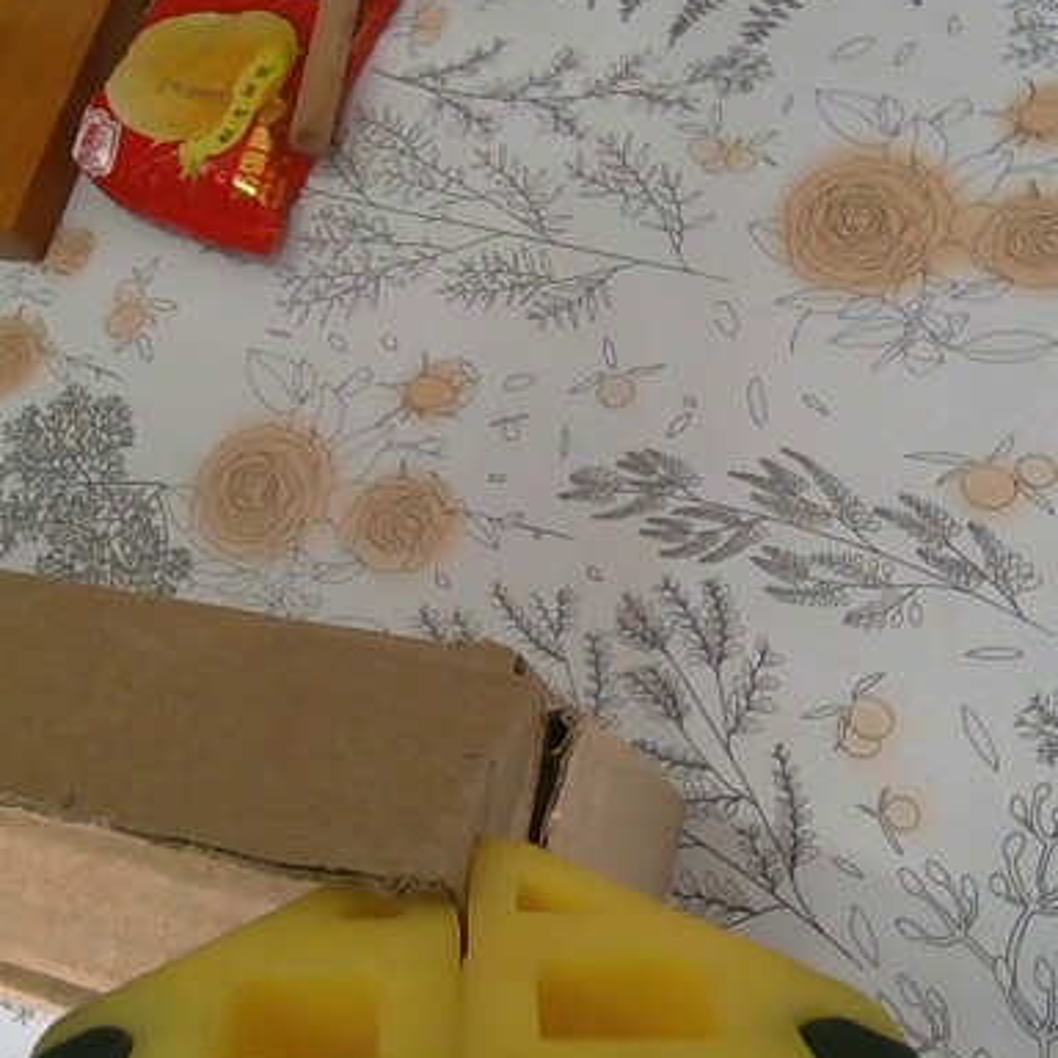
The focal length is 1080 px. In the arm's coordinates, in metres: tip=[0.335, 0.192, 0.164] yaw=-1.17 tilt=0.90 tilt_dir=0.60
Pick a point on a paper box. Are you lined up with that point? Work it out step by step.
Paper box: pixel (31, 692)
Where the gripper would land if lowered vertically: (636, 955)
Error right in the image ≈ -0.043 m
Error up in the image ≈ 0.021 m
Image right, in the arm's axes = (cos(yaw), sin(yaw)) = (cos(-1.17), sin(-1.17)) = (0.390, -0.921)
Image up, in the arm's axes = (-sin(yaw), cos(yaw)) = (0.921, 0.390)
Move = error right × image right + error up × image up = -0.043 × (0.390, -0.921) + 0.021 × (0.921, 0.390) = (0.003, 0.048) m
New position = tip + move = (0.335, 0.192) + (0.003, 0.048) = (0.338, 0.240) m
Length of the move = √(0.003² + 0.048²) = 0.048 m
Lined up (within 0.02 m)? 0.048 ≥ 0.02, so no
